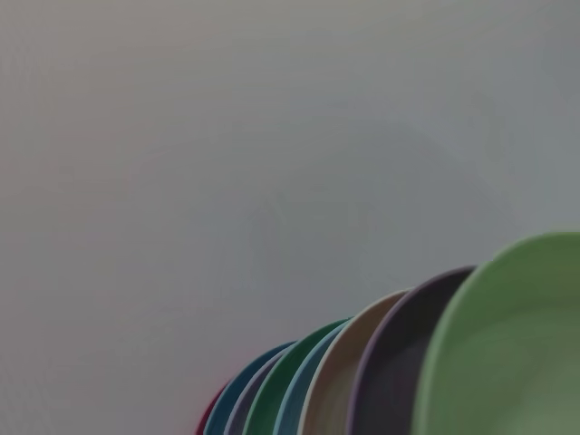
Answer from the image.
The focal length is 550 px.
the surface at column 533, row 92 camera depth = 0.46 m
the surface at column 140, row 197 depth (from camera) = 0.38 m
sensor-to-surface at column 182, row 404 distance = 0.35 m
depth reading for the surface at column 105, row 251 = 0.37 m
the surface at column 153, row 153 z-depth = 0.39 m
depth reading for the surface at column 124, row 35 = 0.41 m
